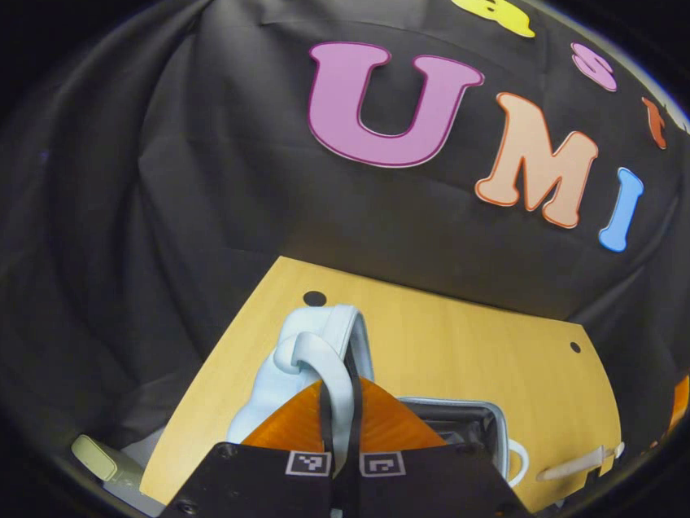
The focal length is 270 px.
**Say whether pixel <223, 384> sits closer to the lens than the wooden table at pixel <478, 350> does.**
yes

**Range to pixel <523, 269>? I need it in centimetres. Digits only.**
58.6

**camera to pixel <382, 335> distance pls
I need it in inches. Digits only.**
20.6

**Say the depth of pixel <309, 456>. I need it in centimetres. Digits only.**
6.1

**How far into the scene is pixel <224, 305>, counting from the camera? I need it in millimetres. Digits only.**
814

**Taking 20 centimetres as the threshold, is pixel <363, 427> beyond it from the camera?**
no

